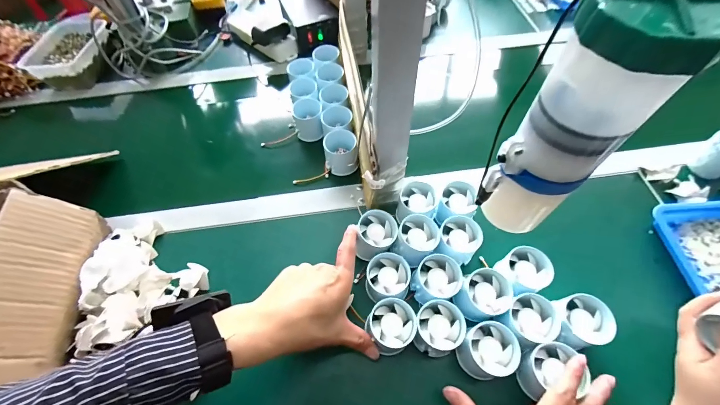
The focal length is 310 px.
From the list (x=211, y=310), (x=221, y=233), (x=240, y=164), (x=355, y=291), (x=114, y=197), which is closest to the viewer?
(x=211, y=310)

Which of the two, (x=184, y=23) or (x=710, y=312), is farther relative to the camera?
(x=184, y=23)

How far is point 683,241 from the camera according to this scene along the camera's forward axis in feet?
1.410

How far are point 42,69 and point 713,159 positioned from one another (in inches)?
48.70

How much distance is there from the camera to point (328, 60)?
23.92 inches

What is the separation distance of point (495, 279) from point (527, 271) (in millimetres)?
44

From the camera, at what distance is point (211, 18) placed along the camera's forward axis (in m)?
0.786

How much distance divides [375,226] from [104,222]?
0.384 m

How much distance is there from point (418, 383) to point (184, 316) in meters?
0.257

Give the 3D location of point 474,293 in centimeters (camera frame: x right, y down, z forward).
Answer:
(13.3, 10.6, 36.1)

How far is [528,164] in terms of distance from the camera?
0.673 ft

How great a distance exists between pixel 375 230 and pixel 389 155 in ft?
0.324

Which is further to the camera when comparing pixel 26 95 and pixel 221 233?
pixel 26 95

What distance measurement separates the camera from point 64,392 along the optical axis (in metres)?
0.207

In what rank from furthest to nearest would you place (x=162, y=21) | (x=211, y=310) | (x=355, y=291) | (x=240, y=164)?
(x=240, y=164) > (x=162, y=21) > (x=355, y=291) > (x=211, y=310)

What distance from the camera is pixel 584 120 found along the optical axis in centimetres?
16.5

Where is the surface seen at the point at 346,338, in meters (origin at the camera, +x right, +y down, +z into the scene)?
(-0.014, 0.145, 0.331)

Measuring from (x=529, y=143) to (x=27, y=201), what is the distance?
522 millimetres

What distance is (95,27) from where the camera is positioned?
66.5 cm

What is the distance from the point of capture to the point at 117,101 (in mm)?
739

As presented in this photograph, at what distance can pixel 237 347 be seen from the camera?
0.859ft

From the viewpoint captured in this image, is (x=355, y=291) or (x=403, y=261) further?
(x=355, y=291)

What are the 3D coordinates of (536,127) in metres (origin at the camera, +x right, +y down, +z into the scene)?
(0.109, -0.046, 0.192)
